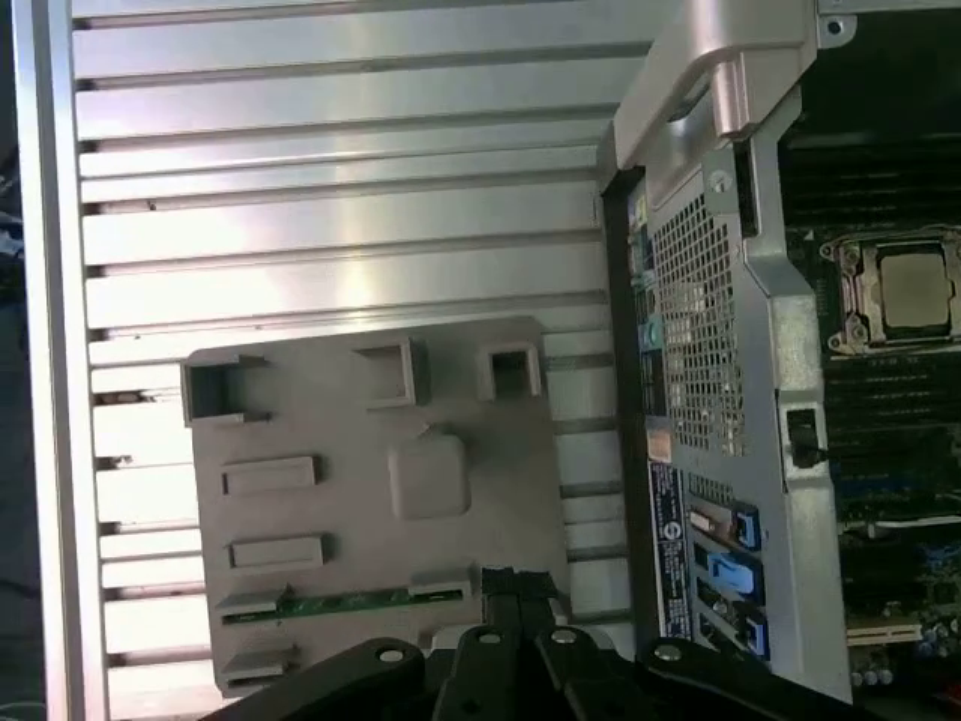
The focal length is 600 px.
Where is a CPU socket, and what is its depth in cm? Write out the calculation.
Pixel: (898, 277)
Endpoints: (889, 233), (899, 348)
Size in the image = √((899 − 889)² + (348 − 233)²) = 115 px
Actual size ≈ 7.0 cm
Depth = focal length × actual size ÷ size in the image = 600 × 7.0 ÷ 115 = 36.5 cm
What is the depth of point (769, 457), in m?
0.209
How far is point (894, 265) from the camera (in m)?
0.351
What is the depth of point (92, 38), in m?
0.371
